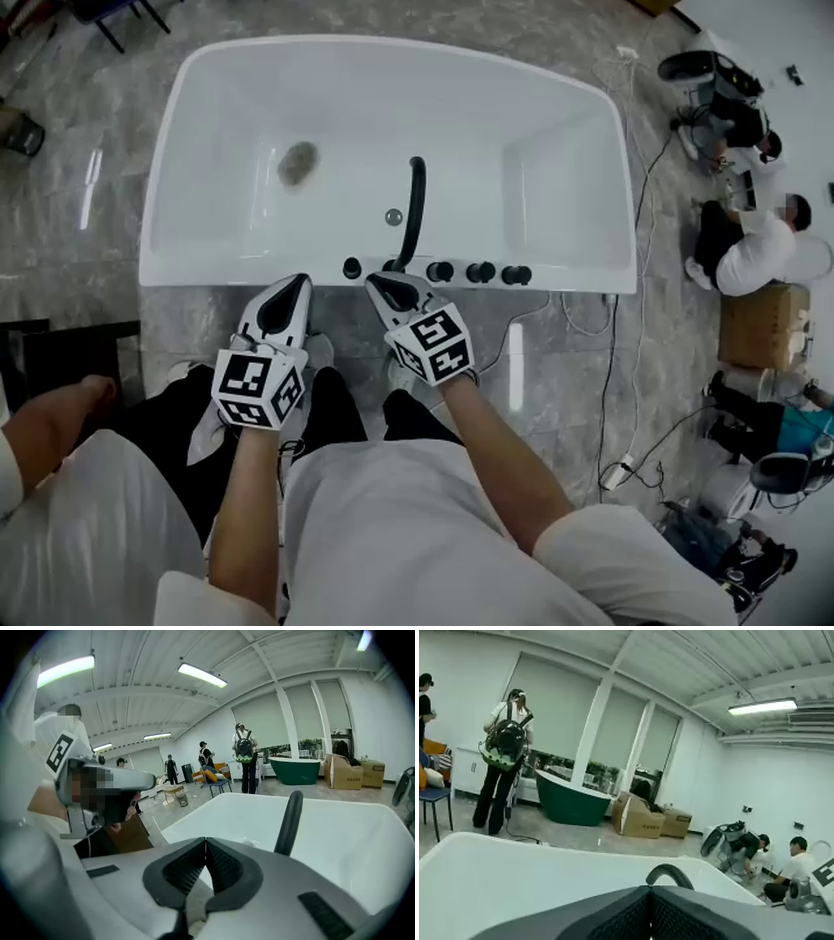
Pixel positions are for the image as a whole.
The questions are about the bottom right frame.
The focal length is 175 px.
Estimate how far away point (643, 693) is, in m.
3.03
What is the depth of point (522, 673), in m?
2.13
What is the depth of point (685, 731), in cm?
361.1
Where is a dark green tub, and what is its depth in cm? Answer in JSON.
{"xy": [574, 795], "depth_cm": 232.4}
